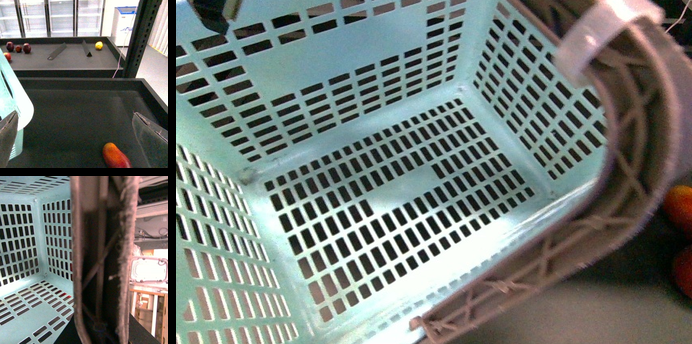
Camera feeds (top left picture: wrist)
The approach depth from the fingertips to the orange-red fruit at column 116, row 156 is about 19 centimeters.
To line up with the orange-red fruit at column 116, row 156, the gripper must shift right.
